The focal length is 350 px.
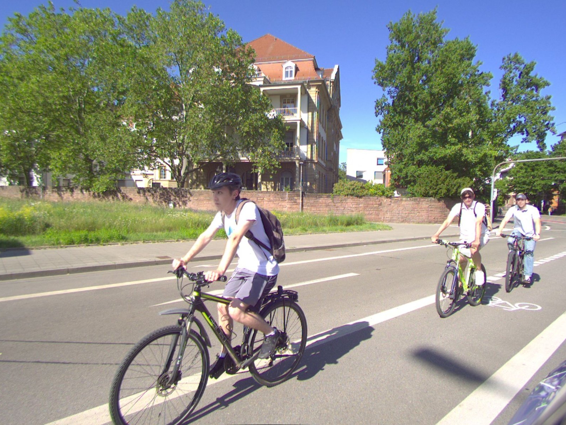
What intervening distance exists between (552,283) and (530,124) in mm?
29068

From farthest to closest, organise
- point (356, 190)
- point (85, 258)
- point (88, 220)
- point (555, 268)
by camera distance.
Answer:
1. point (356, 190)
2. point (88, 220)
3. point (555, 268)
4. point (85, 258)

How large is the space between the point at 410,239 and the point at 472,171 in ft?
63.0

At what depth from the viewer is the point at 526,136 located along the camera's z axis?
3217 cm

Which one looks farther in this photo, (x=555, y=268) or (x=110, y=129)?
(x=110, y=129)

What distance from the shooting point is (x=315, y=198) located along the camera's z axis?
29888mm

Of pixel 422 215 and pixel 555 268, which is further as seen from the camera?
pixel 422 215

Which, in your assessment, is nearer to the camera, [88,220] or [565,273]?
[565,273]

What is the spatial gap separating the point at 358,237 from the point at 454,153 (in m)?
19.7

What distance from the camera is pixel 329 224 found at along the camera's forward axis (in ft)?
67.7

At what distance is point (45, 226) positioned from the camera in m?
11.3

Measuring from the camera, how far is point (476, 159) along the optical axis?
31730mm

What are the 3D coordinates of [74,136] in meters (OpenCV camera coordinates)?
(-19.77, -6.93, 32.43)

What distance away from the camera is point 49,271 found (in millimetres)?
7357

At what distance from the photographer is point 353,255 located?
11505 mm

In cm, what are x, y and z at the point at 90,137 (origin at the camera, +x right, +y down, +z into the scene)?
(-1924, -716, 3429)

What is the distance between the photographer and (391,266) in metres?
9.32

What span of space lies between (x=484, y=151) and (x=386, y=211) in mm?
9895

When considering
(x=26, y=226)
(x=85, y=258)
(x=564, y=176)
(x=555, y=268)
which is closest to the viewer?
(x=85, y=258)

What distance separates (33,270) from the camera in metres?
7.19

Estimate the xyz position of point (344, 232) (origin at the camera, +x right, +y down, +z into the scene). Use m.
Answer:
(3.12, 0.97, 18.07)

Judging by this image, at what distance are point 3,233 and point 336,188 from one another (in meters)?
24.3

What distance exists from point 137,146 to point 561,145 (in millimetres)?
85857
